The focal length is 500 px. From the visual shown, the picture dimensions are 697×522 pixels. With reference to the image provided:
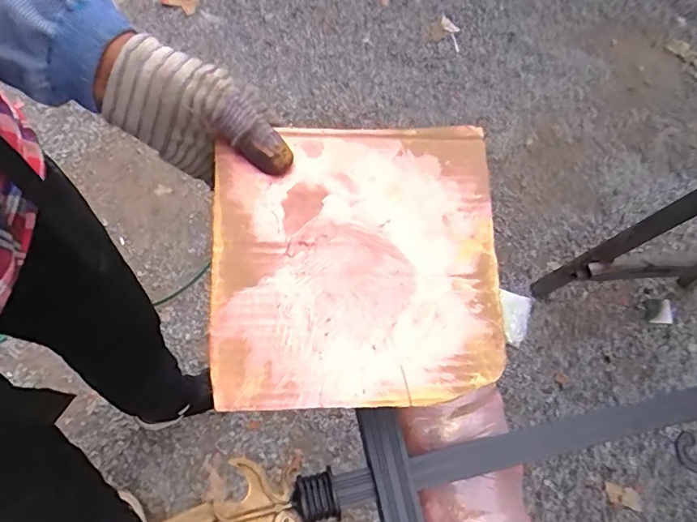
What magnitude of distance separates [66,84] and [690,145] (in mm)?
1685

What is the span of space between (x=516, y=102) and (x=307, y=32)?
0.646 meters

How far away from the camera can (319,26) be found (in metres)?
1.510

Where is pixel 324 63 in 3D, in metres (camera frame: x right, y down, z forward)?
(-0.069, -0.569, 1.431)

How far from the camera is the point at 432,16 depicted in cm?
167.1

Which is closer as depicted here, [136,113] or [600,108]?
[136,113]

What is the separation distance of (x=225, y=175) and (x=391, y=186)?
0.349 feet

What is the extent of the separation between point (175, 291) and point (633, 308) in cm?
104.3

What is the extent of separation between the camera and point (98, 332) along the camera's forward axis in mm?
618

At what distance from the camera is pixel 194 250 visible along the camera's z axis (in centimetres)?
117.2

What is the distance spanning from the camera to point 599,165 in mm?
1363

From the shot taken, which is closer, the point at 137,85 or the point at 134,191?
the point at 137,85

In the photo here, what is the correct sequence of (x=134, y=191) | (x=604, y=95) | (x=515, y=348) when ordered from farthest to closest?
(x=604, y=95) > (x=134, y=191) > (x=515, y=348)

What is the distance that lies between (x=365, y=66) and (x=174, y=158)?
3.974ft

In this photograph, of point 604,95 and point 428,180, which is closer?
point 428,180

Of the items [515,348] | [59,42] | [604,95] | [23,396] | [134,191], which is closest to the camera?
[59,42]

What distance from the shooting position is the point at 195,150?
33.0 centimetres

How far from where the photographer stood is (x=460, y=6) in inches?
63.12

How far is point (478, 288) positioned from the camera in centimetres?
31.6

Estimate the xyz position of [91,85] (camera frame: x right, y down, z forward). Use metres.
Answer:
(-0.154, -0.106, 0.299)

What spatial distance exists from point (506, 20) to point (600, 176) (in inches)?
23.52

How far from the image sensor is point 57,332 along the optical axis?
1.930 feet

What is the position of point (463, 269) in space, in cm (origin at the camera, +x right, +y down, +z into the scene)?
(7.4, 0.5, 31.8)
